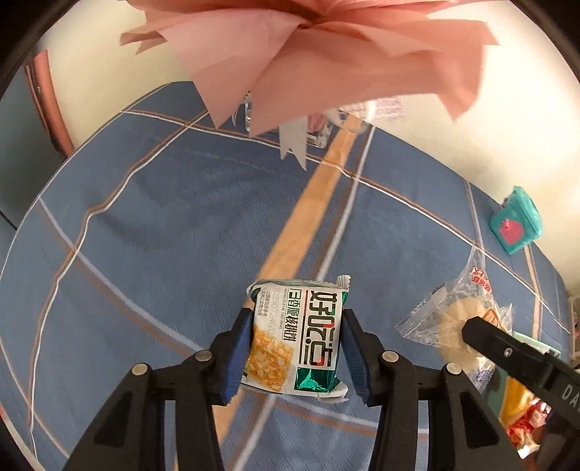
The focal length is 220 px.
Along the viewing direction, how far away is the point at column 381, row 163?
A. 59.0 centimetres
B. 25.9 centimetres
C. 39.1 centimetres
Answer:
B
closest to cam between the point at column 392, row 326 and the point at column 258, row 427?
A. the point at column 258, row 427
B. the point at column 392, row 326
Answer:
A
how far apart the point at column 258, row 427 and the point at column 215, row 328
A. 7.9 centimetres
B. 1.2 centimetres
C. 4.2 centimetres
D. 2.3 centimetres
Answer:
A
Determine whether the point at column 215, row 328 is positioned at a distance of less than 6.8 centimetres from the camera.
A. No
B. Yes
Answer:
A
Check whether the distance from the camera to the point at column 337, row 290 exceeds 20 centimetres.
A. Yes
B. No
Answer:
B
